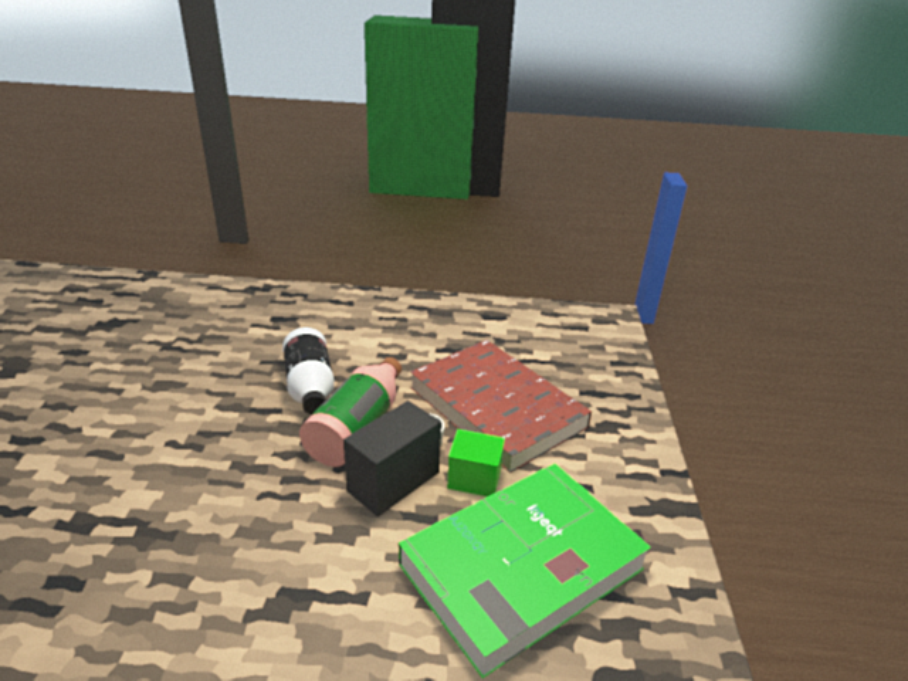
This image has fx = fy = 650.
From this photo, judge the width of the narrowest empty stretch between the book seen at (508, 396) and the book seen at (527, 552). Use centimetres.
4

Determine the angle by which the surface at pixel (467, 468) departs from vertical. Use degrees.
0

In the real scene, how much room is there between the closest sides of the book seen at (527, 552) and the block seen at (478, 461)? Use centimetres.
2

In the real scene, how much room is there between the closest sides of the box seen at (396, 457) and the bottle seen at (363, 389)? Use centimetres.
2

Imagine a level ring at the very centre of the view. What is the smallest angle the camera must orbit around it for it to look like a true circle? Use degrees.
57

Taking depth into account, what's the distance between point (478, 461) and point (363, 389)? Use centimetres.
18

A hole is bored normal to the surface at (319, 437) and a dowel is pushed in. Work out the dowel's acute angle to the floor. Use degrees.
0

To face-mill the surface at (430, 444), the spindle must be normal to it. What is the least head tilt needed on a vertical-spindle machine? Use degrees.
90

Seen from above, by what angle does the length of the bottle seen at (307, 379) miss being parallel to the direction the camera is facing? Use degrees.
17

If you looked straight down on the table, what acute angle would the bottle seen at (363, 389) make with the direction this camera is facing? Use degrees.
21

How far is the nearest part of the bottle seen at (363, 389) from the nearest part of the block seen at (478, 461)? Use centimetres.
11

